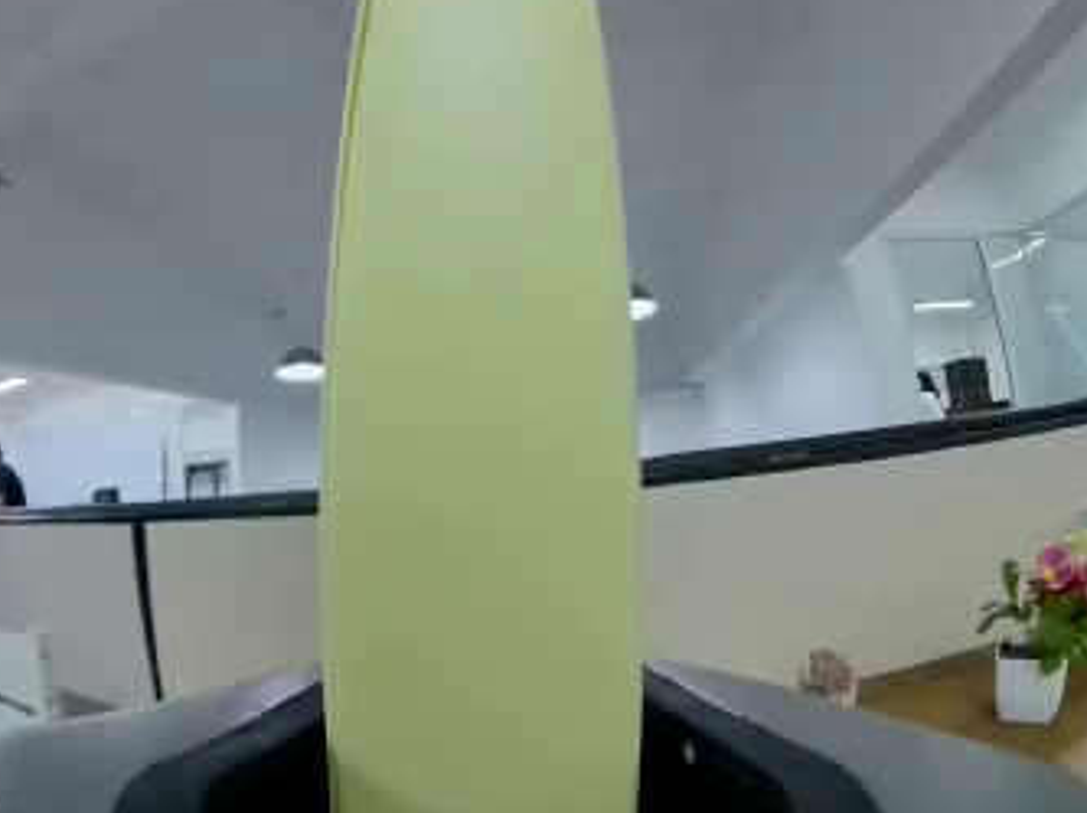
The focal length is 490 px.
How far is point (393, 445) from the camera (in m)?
0.071
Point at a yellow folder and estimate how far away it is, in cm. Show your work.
Position in the image: (481, 364)
Edges: (324, 566), (634, 566)
Apparent size = 634 - 324 = 310 px
Real size ≈ 4.6 cm
Depth = focal length * real size / apparent size = 490 * 4.6 / 310 = 7.3 cm
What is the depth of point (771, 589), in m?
0.501
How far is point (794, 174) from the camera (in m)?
2.783
